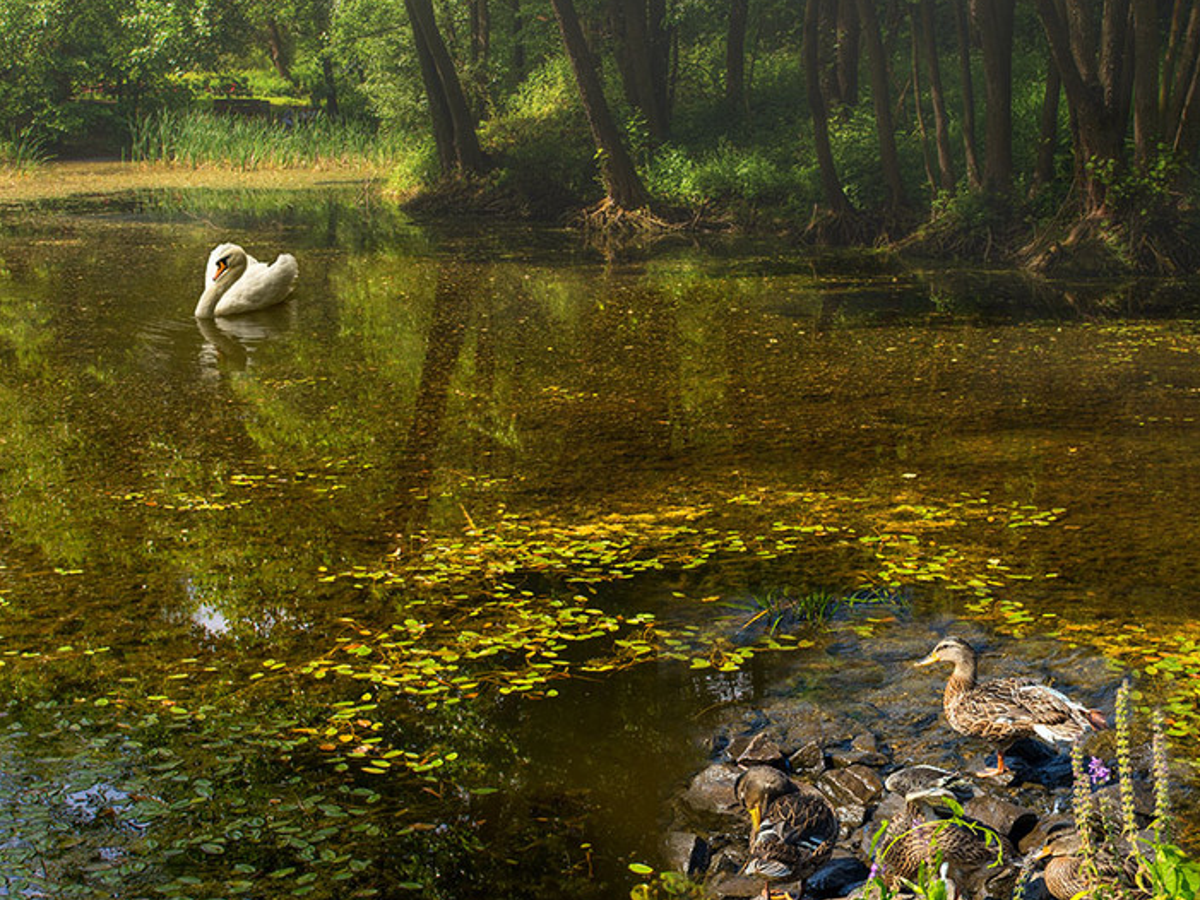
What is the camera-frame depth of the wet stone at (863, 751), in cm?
450.0
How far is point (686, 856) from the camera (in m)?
3.975
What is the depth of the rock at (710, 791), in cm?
430.5
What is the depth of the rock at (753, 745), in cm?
443.8
